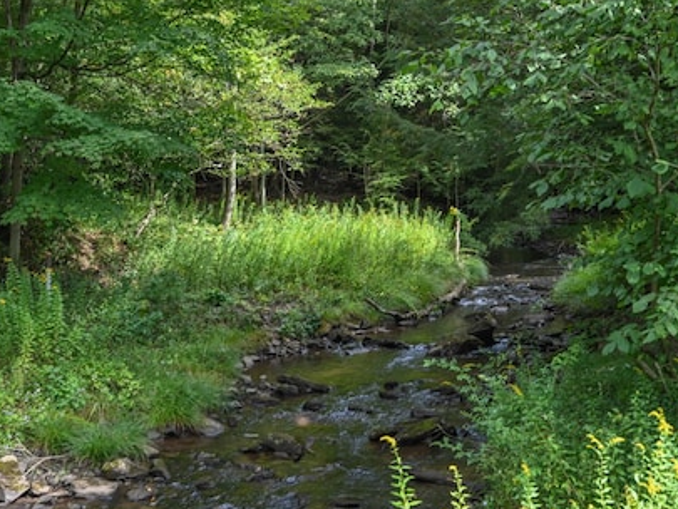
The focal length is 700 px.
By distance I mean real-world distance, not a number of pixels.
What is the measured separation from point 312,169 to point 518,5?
23221mm

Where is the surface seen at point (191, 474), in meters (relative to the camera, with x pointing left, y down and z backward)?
(1.44, 2.17, -7.05)

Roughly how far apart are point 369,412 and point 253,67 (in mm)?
6078

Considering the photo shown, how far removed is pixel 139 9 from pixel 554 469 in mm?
8201

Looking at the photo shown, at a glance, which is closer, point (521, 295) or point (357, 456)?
point (357, 456)

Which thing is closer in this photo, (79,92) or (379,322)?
(79,92)

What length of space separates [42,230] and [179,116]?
4508 millimetres

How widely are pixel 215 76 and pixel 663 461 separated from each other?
8.64 m

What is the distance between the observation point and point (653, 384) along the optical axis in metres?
5.26

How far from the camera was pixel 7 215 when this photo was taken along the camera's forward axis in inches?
369

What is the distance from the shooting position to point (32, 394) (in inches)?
296

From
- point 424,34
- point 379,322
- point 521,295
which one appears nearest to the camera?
point 379,322

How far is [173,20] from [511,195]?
1293 cm

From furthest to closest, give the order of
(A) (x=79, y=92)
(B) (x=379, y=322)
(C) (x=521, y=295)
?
(C) (x=521, y=295)
(B) (x=379, y=322)
(A) (x=79, y=92)

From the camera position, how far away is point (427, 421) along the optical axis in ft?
25.3

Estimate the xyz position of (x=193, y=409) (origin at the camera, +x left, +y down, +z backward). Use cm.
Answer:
(168, 179, -828)

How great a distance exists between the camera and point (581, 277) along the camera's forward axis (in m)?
14.3

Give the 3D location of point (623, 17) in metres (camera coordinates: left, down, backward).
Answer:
(-1.85, -1.54, -4.43)

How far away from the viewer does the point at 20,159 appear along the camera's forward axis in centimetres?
1036

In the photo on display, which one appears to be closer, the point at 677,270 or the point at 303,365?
the point at 677,270

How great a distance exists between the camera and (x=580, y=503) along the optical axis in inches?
167

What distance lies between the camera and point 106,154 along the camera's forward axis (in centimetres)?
975

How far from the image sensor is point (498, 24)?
5.02 m
